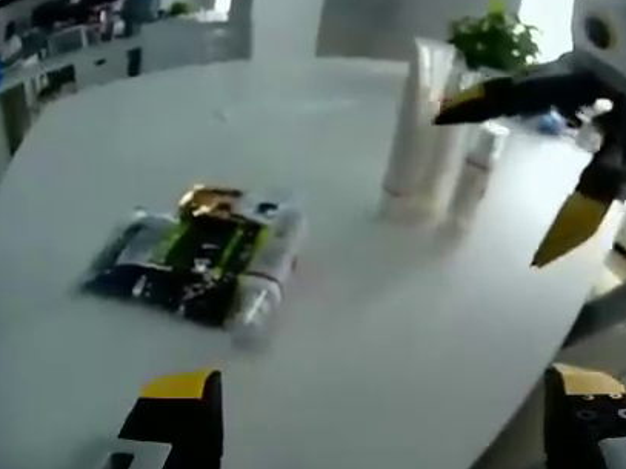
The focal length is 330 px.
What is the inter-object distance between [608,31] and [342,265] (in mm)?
269

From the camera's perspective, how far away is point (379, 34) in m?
2.59

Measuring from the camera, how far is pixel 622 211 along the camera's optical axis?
42.8 centimetres

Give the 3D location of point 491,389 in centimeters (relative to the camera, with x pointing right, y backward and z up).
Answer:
(12.2, -18.7, -11.2)

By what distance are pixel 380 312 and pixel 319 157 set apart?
0.26 metres

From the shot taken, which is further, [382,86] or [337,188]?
[382,86]

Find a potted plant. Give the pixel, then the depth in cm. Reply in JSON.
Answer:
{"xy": [496, 37], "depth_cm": 78.0}

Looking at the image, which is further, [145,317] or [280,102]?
[280,102]

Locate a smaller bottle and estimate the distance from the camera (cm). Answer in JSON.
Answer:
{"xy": [476, 171], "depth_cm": 28.5}

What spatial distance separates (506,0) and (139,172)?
8.684 feet

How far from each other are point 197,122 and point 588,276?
0.63m

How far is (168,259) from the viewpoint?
266 mm

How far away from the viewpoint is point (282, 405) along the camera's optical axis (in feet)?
0.60

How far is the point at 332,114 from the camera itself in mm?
594

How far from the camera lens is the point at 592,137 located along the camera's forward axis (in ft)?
2.75

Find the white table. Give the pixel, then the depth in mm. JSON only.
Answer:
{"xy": [357, 363], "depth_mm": 208}

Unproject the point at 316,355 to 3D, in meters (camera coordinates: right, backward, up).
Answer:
(0.000, -0.212, -0.082)

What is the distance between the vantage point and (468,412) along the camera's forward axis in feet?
0.57

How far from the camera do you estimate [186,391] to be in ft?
0.29

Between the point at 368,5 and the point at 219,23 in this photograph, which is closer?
the point at 219,23
